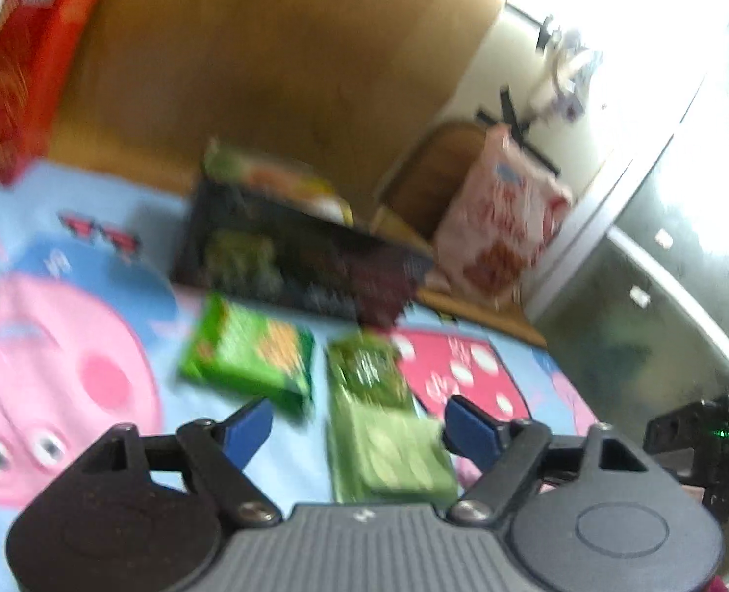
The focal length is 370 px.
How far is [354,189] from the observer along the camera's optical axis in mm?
398

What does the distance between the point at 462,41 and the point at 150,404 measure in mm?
456

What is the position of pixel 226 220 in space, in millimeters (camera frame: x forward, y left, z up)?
(217, 87, 48)

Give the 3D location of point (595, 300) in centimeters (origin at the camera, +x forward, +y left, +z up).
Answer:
(58.8, -43.3, -0.3)

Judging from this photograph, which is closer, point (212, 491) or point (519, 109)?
point (212, 491)

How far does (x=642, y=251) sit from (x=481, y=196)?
0.37m

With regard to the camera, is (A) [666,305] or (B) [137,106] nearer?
(B) [137,106]

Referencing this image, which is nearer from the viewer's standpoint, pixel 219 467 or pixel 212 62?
pixel 219 467

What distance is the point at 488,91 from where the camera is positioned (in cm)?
43.1

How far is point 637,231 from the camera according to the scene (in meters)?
0.53

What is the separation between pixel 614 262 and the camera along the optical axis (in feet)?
1.85

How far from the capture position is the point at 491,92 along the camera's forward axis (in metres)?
0.43

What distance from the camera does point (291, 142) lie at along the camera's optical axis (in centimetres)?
38.9

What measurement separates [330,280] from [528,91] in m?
0.43

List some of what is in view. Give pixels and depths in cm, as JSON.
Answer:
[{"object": "dark box", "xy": [301, 255], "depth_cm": 25.3}, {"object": "cartoon mat", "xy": [61, 353], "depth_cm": 13.7}]

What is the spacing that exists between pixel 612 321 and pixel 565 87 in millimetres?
411

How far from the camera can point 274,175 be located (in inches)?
13.09

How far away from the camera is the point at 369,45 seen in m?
0.32
